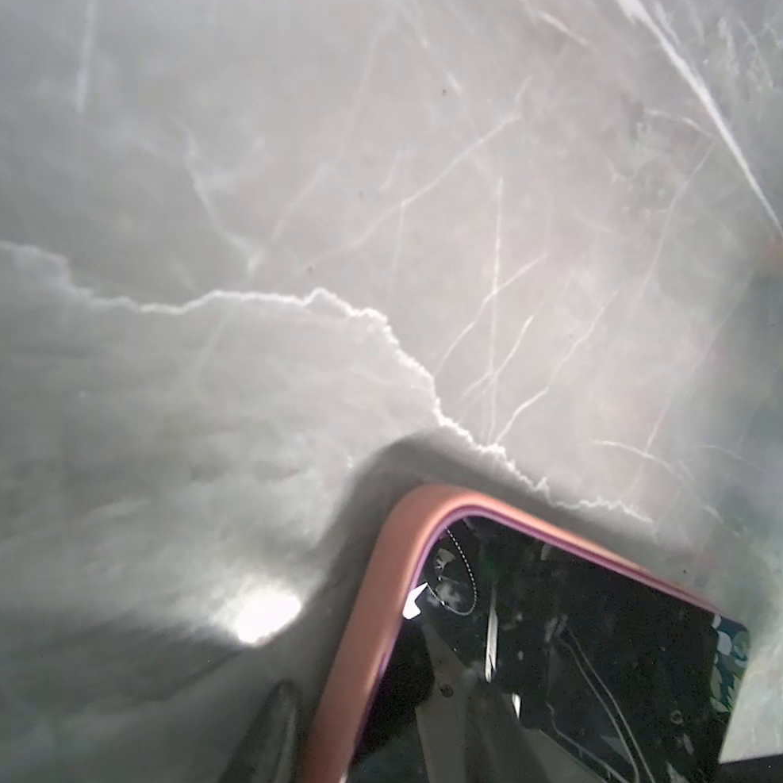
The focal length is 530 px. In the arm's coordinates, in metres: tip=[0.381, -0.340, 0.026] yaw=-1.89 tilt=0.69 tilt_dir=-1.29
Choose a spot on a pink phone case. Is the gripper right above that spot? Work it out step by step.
Pink phone case: at (430, 508)
Going straight down, the gripper lands at: (383, 717)
Gap right in the picture ≈ 0.012 m
Gap up in the picture ≈ 0.033 m
Picture right, in the arm's axes = (cos(yaw), sin(yaw)) = (cos(-1.89), sin(-1.89)) = (-0.314, -0.949)
Picture up, in the arm's axes = (-sin(yaw), cos(yaw)) = (0.949, -0.314)
Move = gap right × picture right + gap up × picture up = 0.012 × (-0.314, -0.949) + 0.033 × (0.949, -0.314) = (0.028, -0.022) m
Goal = tip + move = (0.381, -0.340) + (0.028, -0.022) = (0.409, -0.362) m
Distance to move = √(0.028² + (-0.022)²) = 0.036 m
Lined up (within 0.02 m)? 0.036 ≥ 0.02, so no
